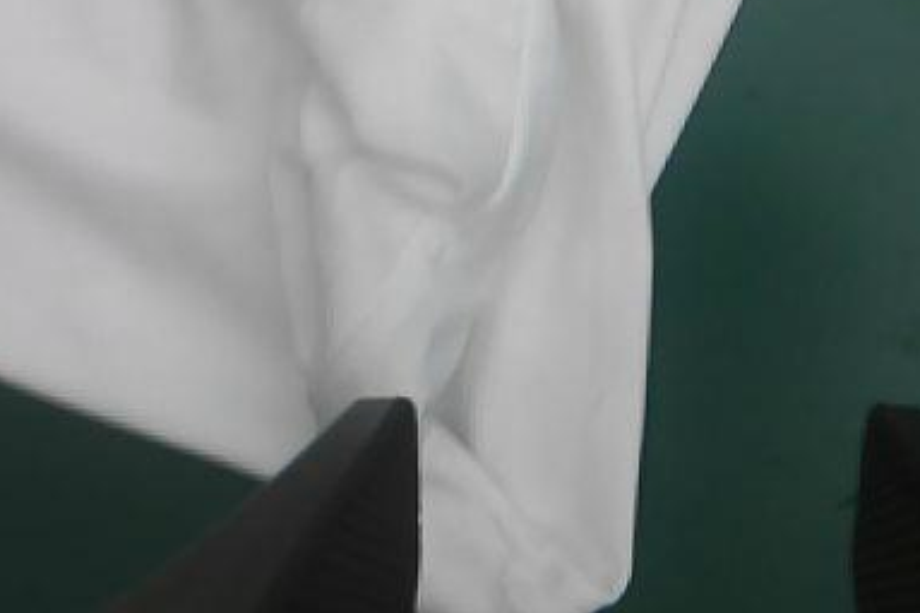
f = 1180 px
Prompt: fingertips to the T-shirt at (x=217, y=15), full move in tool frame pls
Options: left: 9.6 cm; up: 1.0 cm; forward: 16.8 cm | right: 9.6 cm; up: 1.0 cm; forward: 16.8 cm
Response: left: 9.6 cm; up: 1.0 cm; forward: 16.8 cm

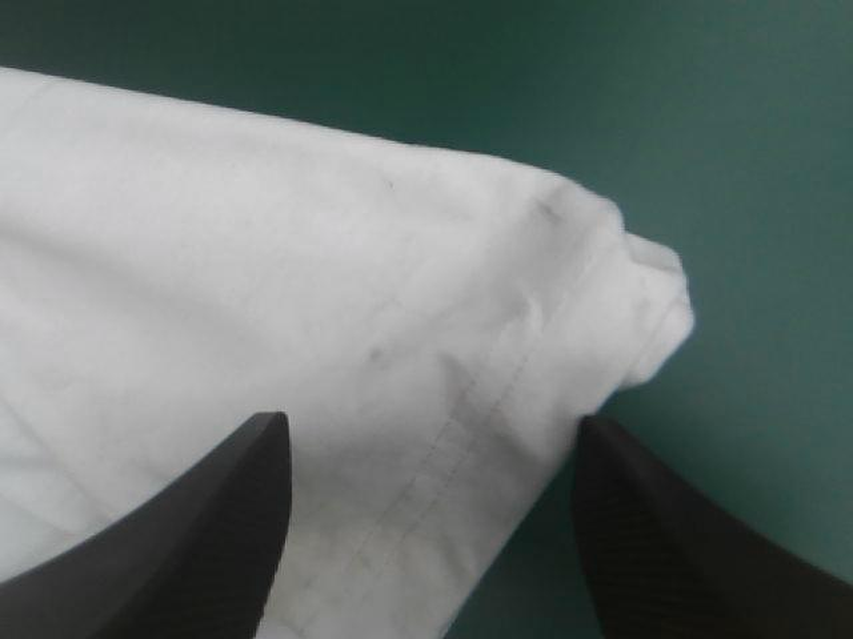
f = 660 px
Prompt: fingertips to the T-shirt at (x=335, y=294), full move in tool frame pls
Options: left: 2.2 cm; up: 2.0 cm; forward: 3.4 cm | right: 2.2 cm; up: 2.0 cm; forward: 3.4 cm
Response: left: 2.2 cm; up: 2.0 cm; forward: 3.4 cm

